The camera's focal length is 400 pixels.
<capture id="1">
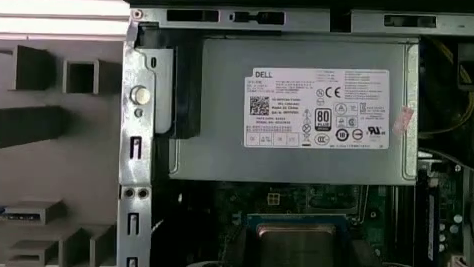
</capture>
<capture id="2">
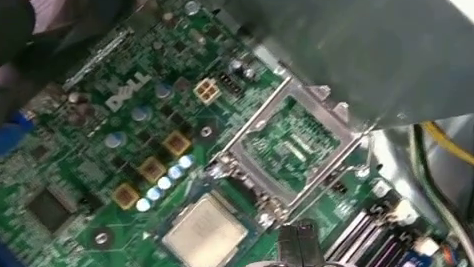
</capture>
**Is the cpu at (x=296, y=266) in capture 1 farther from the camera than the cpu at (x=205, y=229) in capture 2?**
No.

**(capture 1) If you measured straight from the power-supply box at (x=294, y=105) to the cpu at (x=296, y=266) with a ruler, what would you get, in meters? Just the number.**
0.086

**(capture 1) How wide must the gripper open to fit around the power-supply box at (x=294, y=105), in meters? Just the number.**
0.077

